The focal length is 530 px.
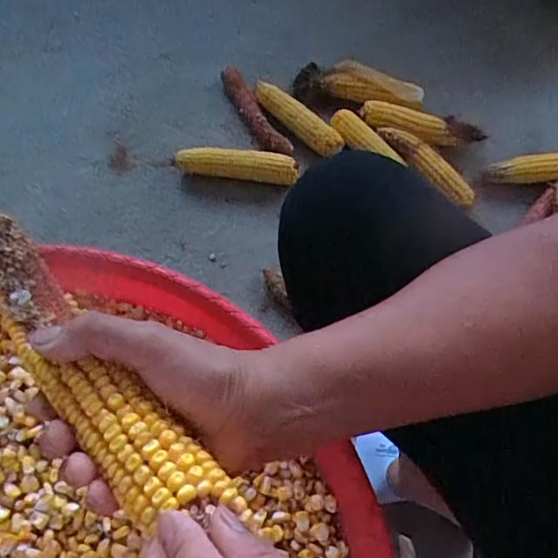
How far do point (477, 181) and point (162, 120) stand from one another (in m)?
0.566

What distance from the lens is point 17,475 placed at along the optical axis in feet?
1.141

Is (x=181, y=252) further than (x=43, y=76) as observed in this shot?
No

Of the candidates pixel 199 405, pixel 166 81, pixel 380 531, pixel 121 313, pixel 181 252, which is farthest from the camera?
pixel 166 81

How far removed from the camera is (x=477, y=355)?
276 mm

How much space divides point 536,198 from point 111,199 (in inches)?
28.53

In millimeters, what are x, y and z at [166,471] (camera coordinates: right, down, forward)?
(-53, 90, 246)

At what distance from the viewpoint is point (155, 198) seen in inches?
36.01

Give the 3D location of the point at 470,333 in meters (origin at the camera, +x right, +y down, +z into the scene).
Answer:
(0.101, 0.029, 0.275)

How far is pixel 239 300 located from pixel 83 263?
502 mm

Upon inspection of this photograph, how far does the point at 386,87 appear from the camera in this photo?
0.912 m

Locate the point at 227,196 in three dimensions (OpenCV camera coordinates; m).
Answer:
(-0.090, -0.142, 0.917)

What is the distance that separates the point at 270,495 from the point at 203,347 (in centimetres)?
13.1

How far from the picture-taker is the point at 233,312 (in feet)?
1.142

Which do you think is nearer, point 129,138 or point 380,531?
point 380,531

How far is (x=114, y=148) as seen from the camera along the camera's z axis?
0.932 metres

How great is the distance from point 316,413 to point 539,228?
0.167 meters

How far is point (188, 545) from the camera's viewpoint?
213 millimetres

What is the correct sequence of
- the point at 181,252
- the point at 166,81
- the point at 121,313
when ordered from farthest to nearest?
the point at 166,81 > the point at 181,252 > the point at 121,313

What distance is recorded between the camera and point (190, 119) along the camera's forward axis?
944 mm

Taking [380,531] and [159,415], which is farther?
[380,531]

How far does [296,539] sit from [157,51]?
91.6 centimetres

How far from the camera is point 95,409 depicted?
10.20 inches
